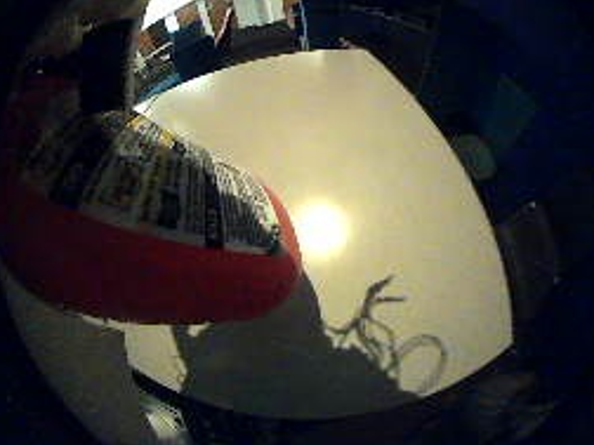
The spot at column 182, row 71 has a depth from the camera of 1154 millimeters.
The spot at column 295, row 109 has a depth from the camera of 294 millimeters.
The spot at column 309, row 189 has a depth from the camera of 222 millimeters.
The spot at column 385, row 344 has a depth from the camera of 144 millimeters.
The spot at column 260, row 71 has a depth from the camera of 403 millimeters.
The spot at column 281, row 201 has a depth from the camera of 222 millimeters.
